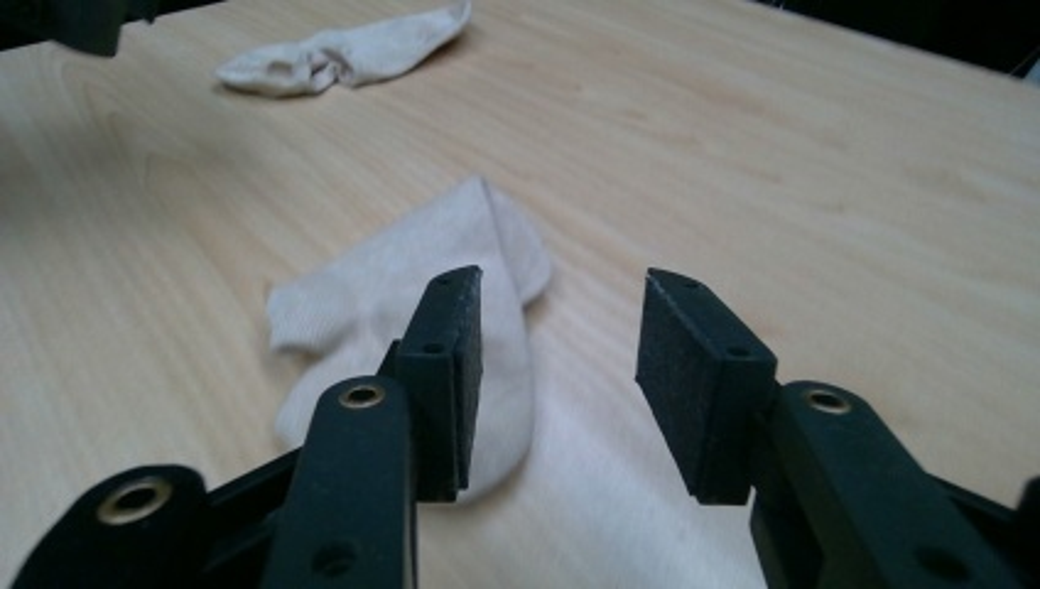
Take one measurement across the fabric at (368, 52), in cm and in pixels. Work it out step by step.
Actual size ≈ 14.8 cm
Edges: (223, 83), (456, 34)
Apparent size = √((456 - 223)² + (83 - 34)²) = 238 px
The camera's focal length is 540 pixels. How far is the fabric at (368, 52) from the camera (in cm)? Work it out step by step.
Distance = focal length · actual size / apparent size = 540 · 14.8 / 238 = 33.6 cm
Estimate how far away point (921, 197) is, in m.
0.265
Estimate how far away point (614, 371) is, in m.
0.186
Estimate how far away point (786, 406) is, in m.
0.069
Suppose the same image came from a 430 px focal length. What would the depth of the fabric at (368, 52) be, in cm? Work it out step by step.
Distance = focal length · actual size / apparent size = 430 · 14.8 / 238 = 26.7 cm
